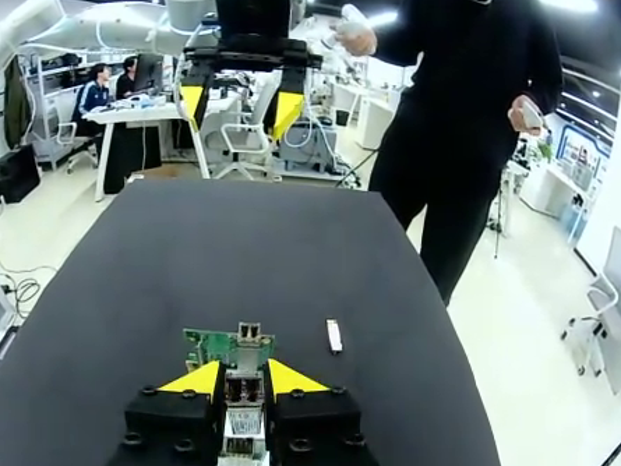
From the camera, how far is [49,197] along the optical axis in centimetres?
194.2

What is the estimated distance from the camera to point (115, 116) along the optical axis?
1639 mm

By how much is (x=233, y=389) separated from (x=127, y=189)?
70.9cm

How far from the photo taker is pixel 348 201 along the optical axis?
707mm

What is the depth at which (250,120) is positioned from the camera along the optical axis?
2.323 m

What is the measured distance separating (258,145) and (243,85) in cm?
59.3

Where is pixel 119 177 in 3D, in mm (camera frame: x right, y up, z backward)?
(-1563, 500, -2066)

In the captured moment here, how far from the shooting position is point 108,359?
0.908 feet

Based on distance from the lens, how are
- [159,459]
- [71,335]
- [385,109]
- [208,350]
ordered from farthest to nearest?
1. [385,109]
2. [71,335]
3. [208,350]
4. [159,459]

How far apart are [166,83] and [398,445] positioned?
2.985 m

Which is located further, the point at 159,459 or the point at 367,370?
the point at 367,370

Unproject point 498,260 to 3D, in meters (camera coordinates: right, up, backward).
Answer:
(1.649, -0.189, -2.172)

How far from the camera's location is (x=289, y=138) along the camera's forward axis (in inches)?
94.52

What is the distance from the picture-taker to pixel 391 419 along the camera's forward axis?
0.283 m

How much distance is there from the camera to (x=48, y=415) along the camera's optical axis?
7.25 inches

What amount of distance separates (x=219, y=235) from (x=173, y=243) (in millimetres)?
87
